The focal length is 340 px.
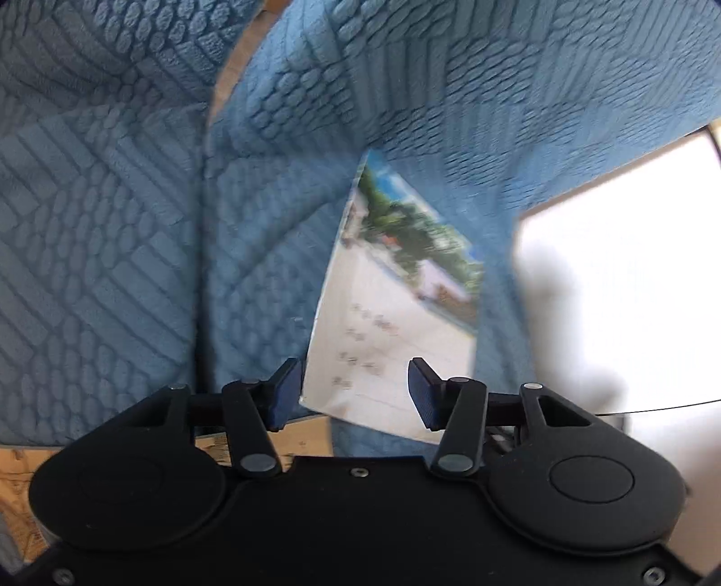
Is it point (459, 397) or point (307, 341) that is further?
point (307, 341)

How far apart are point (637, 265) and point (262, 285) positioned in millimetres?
430

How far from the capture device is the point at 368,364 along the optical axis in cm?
21.0

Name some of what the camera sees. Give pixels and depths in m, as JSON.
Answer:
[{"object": "notebook", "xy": [396, 316], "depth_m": 0.234}]

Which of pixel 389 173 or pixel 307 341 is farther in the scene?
pixel 389 173

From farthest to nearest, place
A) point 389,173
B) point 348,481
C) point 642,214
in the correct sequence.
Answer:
point 642,214 > point 389,173 > point 348,481

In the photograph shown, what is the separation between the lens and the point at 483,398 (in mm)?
87

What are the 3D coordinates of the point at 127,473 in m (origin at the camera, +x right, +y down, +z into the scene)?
(-0.045, 0.037, 0.046)

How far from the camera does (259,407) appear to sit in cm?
9.0

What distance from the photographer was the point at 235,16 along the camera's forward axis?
110 mm

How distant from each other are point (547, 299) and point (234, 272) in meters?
0.415

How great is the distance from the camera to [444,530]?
4.2cm

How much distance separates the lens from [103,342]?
0.379ft

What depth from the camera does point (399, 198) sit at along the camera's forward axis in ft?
0.840

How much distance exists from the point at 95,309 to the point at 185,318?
0.045 m

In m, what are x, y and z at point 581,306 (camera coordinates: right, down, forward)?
(0.298, 0.029, 0.377)

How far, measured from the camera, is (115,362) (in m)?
0.118

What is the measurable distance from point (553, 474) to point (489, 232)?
0.335 meters
